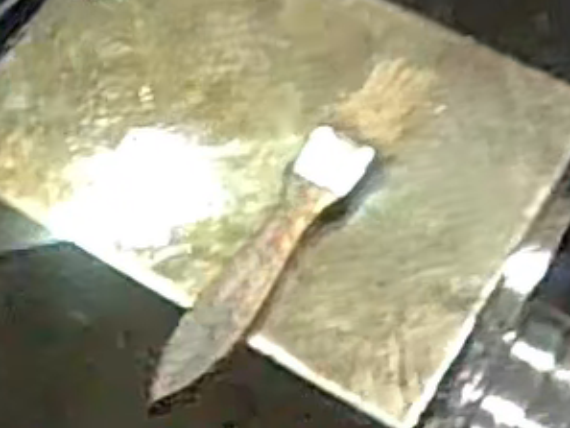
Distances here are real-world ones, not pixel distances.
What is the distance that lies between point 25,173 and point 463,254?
5.31 inches

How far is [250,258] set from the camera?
0.37 m

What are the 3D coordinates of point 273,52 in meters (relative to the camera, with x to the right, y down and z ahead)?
(-0.004, -0.055, 0.428)

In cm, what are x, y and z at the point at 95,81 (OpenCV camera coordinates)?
(-6.3, -4.4, 40.8)

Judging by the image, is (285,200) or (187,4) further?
(187,4)

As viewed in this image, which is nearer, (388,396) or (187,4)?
(388,396)

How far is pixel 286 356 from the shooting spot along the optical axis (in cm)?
35.4

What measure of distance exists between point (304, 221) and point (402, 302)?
0.120 feet

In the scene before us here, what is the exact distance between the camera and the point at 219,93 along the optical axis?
1.360ft

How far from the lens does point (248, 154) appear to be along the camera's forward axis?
1.297 feet

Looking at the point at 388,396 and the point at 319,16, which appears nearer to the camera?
the point at 388,396

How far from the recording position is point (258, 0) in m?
0.44

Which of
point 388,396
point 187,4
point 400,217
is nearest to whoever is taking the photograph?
point 388,396

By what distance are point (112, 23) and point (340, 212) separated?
0.355 ft

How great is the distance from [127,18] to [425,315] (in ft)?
0.48

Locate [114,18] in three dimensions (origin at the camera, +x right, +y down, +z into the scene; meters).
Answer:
(-0.059, -0.068, 0.426)

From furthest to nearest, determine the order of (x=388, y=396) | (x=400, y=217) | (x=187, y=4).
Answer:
(x=187, y=4), (x=400, y=217), (x=388, y=396)

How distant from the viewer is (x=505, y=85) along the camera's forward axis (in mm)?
430

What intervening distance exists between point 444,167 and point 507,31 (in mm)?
244

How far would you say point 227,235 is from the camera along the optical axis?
0.37 metres

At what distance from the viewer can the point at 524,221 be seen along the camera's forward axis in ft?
1.31

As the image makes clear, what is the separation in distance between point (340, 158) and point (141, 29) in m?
0.09

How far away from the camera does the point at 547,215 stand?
0.41 meters
